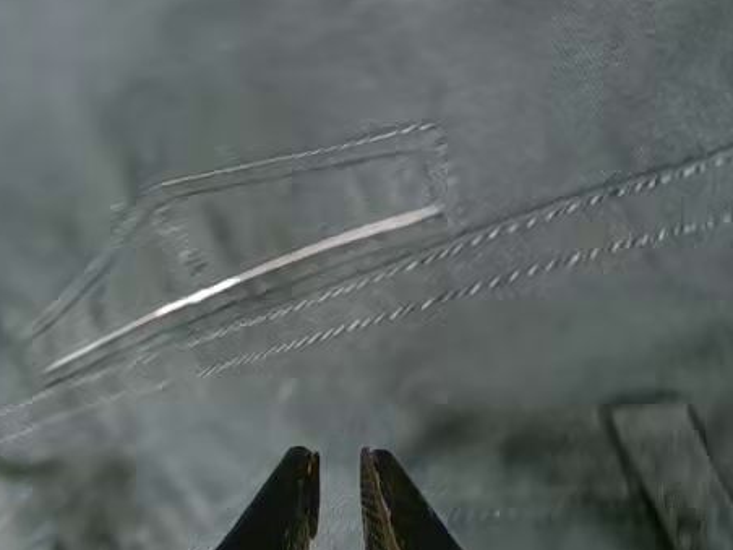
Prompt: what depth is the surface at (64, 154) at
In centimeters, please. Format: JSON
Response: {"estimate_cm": 16.9}

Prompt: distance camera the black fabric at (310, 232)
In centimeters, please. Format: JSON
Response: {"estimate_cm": 14.8}

